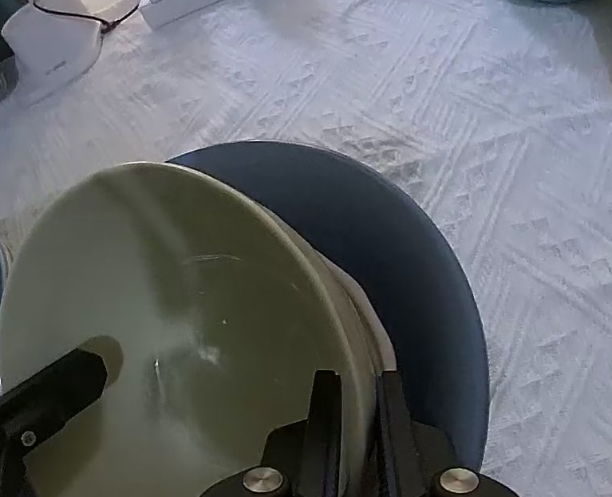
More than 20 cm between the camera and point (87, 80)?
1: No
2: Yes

2

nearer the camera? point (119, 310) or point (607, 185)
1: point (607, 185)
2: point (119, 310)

2

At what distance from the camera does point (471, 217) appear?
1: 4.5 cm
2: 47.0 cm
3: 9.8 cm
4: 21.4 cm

4

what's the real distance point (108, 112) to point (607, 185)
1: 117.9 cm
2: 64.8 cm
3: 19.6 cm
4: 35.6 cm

4

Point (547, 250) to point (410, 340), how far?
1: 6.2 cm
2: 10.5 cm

2

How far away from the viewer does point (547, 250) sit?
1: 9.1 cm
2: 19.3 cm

2

